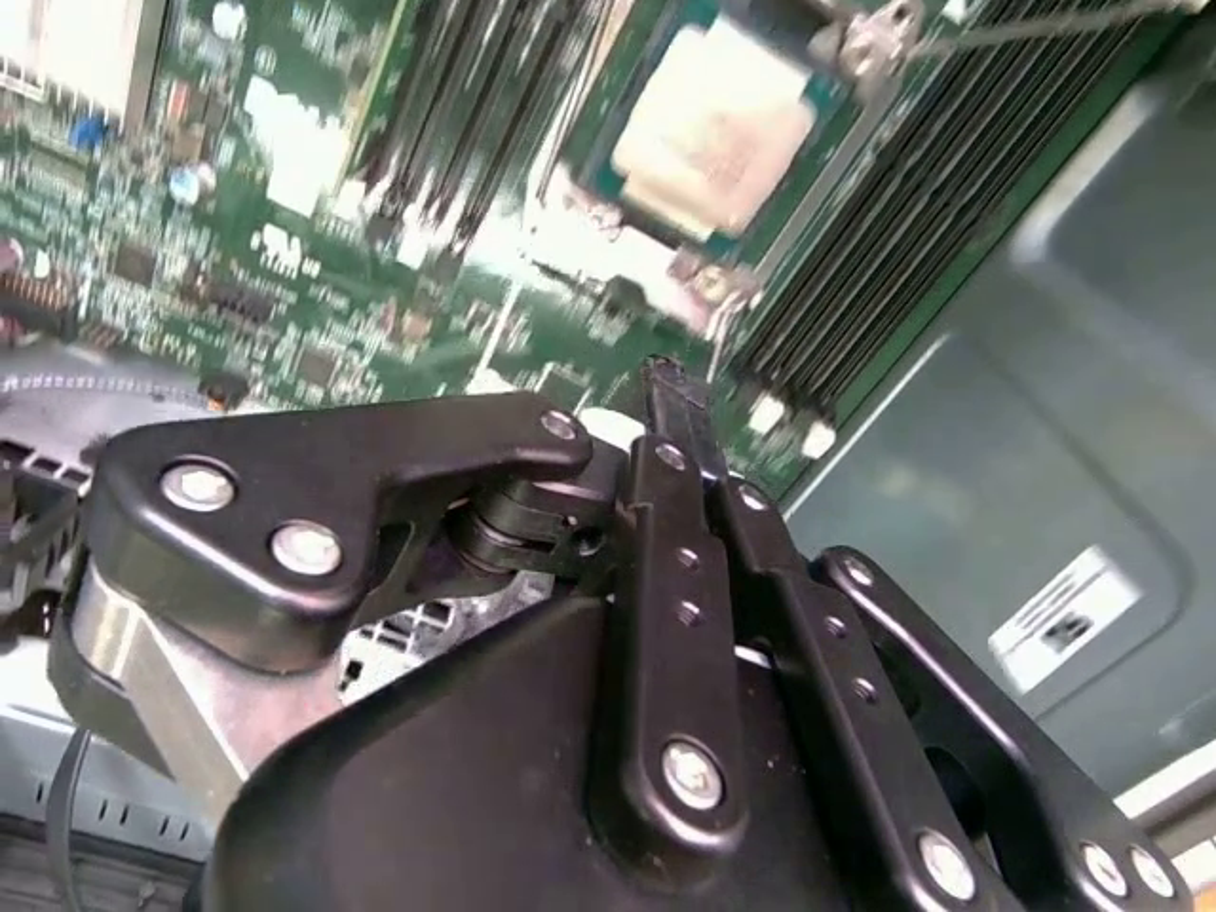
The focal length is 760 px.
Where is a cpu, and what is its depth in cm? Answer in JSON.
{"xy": [713, 122], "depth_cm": 19.4}
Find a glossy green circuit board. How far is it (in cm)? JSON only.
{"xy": [247, 247], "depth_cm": 22.0}
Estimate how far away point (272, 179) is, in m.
0.21
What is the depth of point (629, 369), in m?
0.24
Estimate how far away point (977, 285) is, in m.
0.22
